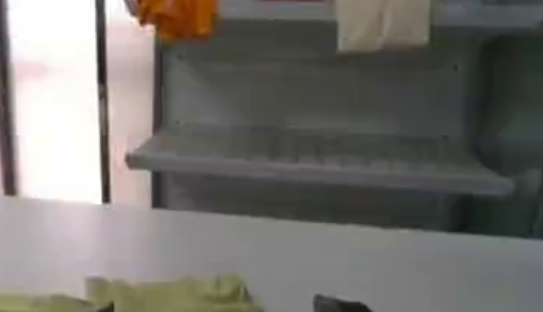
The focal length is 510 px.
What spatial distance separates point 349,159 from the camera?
4.253 feet

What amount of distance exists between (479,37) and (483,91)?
14.4 cm

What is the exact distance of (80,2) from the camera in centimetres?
176.1

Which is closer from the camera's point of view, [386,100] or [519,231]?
[519,231]

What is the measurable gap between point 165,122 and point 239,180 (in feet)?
0.97

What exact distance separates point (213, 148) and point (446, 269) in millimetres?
841

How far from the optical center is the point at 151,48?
5.745 ft

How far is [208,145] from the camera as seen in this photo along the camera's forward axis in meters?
1.36

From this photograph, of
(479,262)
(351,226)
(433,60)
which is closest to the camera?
(479,262)

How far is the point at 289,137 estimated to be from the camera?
147.1 cm

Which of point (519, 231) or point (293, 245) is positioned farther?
point (519, 231)

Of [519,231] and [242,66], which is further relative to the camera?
[242,66]

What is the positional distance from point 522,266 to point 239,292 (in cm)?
33.5

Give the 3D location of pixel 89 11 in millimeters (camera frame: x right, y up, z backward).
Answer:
(-636, 504, -1762)

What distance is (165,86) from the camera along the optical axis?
156.8cm

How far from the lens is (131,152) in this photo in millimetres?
1254

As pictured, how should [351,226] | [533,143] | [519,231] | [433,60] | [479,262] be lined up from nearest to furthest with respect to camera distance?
[479,262] < [351,226] < [519,231] < [533,143] < [433,60]

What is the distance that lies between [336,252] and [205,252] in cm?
15.1

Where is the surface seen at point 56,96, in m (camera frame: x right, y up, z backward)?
(-0.805, 0.226, -1.843)

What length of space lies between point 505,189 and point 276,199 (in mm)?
647

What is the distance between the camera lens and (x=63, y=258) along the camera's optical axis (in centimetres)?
52.1

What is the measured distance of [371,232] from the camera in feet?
2.19

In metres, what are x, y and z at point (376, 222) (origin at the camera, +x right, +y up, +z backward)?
(0.315, -0.205, -1.604)
